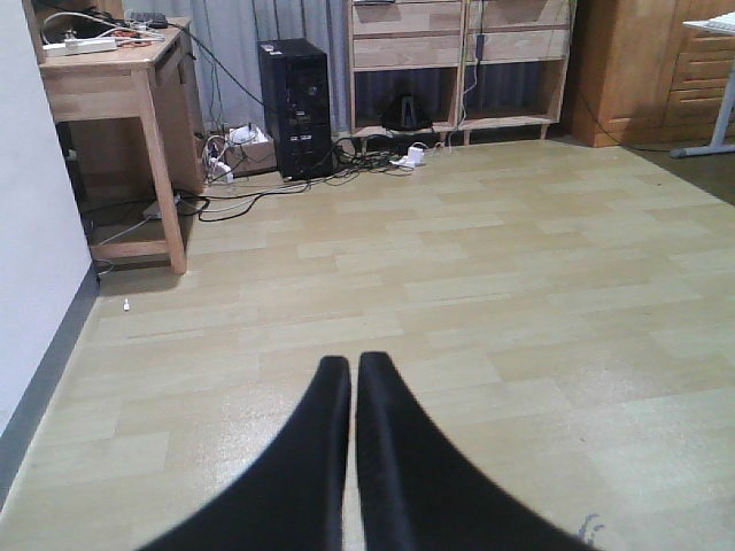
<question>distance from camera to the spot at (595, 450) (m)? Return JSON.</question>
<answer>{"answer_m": 1.2}</answer>
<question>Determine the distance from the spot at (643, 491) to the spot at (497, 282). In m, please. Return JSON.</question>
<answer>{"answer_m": 0.8}</answer>
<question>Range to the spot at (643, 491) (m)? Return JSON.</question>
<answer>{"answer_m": 1.2}</answer>
